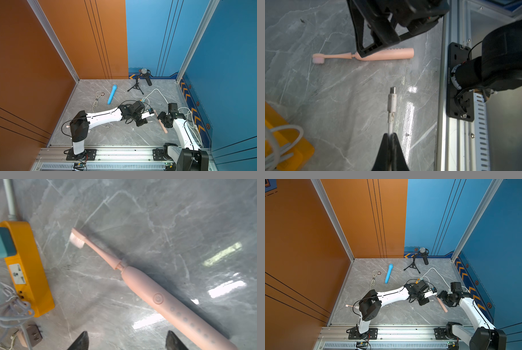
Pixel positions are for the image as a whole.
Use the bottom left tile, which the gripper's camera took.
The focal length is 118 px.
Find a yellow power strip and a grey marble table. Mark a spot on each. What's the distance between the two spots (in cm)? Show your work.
Yellow power strip: at (26, 269), depth: about 19.6 cm
Grey marble table: at (199, 214), depth: about 11.1 cm
Offset across the image: about 24.1 cm
Depth offset = 19.6 - 11.1 = 8.5 cm
Total distance = sqrt(offset across the image^2 + depth offset^2) = sqrt(24.1^2 + 8.5^2) = 25.6 cm
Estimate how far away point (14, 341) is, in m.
0.371
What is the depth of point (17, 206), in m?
0.207
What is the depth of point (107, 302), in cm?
18.2
